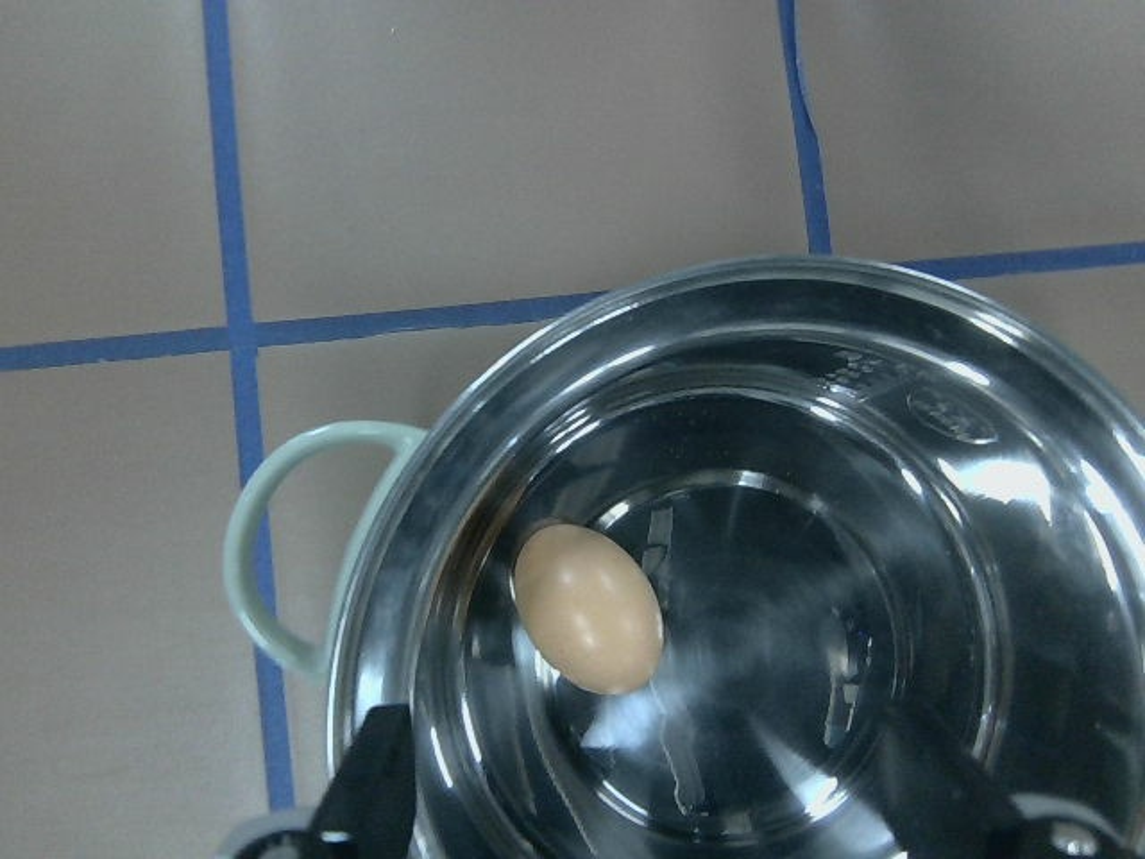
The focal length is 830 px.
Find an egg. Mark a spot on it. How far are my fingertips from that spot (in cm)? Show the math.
Where the fingertips would meet: at (641, 730), depth ≈ 16.0 cm
Egg: at (585, 598), depth ≈ 27.5 cm
Forward = object depth - fingertip depth = 27.5 - 16.0 = 11.5 cm
Right of the fingertips ≈ -1.0 cm
Down from the fingertips ≈ -0.2 cm
Straight-line distance = √(forward² + right² + down²) = √(11.5² + (-1.0)² + (-0.2)²) = 11.5 cm
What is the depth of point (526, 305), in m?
0.35
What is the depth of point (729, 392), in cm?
28.8
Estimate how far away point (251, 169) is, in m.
0.35
